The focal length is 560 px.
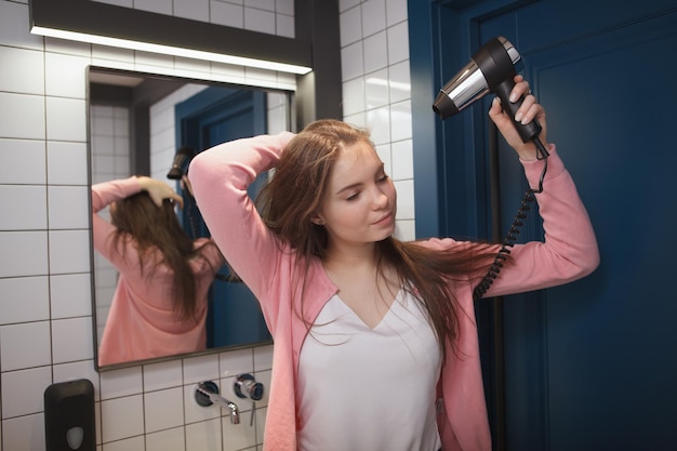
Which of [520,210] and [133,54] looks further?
[133,54]

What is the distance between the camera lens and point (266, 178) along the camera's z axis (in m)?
1.81

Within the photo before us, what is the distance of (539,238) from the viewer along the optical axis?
1.49 metres

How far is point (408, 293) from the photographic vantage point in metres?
1.29

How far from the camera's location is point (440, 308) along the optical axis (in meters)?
1.27

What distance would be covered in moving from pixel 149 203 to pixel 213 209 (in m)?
0.60

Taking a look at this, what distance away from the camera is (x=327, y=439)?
1.21 m

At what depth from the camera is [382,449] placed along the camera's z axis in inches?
47.8

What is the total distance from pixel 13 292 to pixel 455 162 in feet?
4.12

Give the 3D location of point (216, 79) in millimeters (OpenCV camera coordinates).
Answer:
(-394, -473, 1797)

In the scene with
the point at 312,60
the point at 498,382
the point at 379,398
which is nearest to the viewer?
the point at 379,398

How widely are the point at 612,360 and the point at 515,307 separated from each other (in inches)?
11.2

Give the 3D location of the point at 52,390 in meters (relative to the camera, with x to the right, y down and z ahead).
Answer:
(-0.75, 0.44, 1.46)

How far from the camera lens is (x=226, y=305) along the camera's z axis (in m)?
1.80

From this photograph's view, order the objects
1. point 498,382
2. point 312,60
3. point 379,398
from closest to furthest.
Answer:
point 379,398 → point 498,382 → point 312,60

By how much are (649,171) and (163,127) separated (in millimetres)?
1336

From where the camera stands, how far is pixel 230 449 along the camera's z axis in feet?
5.78

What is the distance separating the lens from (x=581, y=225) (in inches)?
47.4

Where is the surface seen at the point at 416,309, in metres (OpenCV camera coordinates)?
(0.18, 0.19, 1.26)

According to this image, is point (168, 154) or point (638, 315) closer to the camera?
point (638, 315)

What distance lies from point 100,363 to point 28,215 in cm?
45

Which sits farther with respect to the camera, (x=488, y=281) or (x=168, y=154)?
(x=168, y=154)

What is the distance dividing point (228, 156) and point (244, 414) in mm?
970
